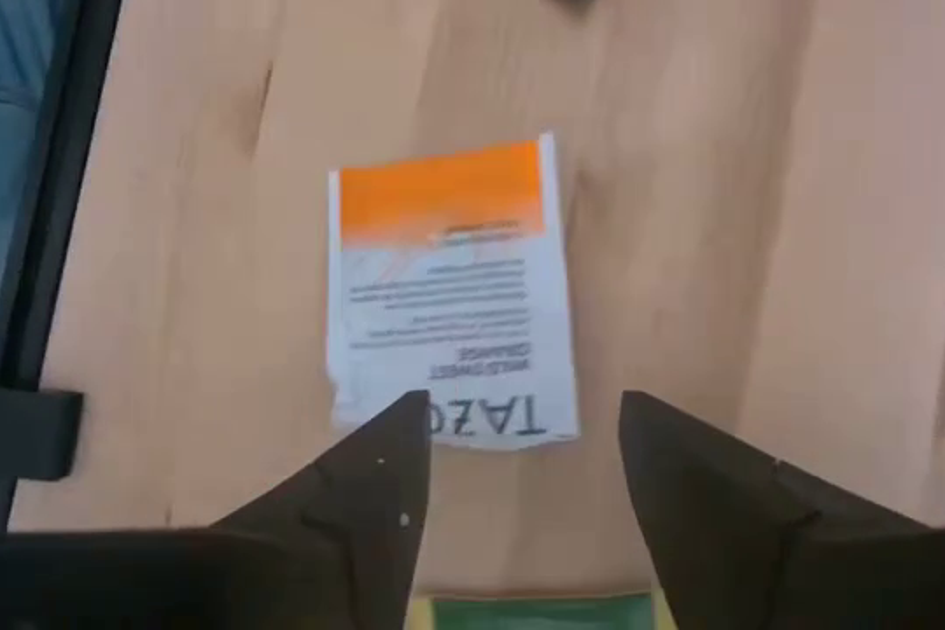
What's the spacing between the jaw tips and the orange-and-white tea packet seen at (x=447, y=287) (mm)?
about 50 mm
